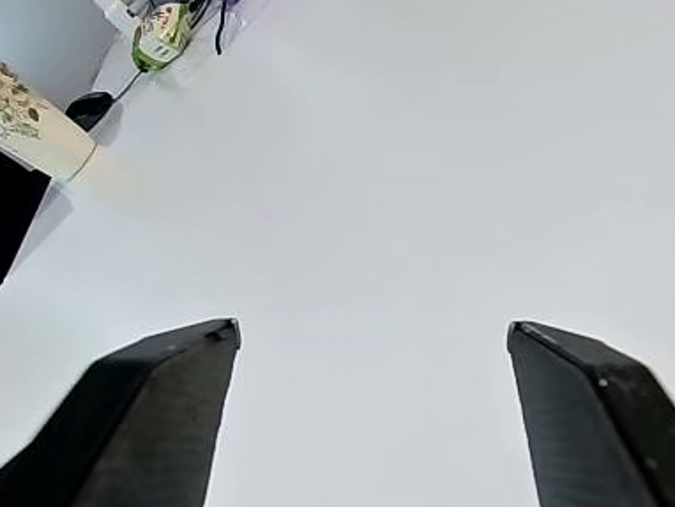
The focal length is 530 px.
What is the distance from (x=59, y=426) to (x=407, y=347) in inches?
4.83

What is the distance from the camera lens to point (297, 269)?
24.4 centimetres

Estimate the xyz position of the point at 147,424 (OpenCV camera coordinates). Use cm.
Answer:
(-2.3, 2.1, 6.7)

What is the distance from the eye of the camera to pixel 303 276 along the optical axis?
0.778ft

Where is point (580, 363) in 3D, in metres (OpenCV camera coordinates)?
(0.032, 0.014, 0.067)

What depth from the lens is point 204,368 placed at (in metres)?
0.09

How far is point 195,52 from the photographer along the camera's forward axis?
2.079 feet

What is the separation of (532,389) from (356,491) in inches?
3.36

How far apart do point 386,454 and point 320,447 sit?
0.03 metres

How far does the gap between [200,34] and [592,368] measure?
2.223 ft

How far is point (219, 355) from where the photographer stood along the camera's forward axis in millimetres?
94

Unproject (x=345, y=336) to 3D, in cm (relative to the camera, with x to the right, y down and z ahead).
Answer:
(0.3, 3.1, 19.6)

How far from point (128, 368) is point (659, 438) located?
6.6cm

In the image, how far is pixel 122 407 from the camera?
64mm

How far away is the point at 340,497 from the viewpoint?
0.506 ft

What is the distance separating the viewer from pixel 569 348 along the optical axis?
73mm

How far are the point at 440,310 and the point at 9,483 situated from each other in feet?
0.44

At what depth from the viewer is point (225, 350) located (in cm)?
9.6
